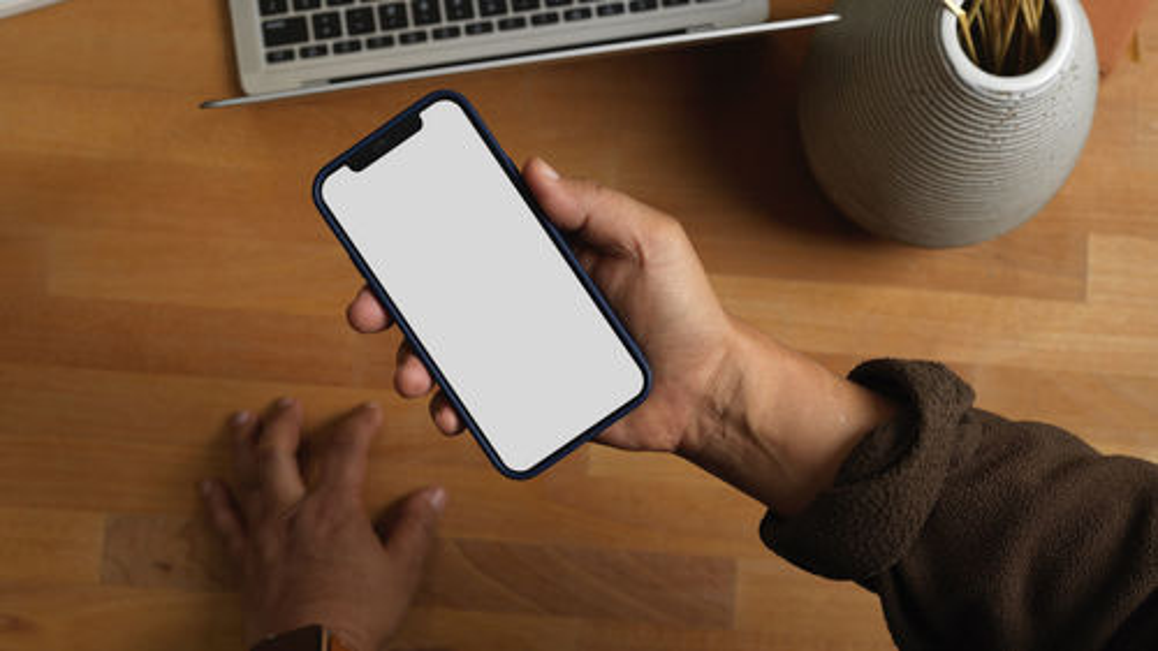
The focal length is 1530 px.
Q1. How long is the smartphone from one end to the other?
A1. 14.8 cm

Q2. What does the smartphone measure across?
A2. 7.3 cm

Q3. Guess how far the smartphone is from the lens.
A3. 60.7 cm

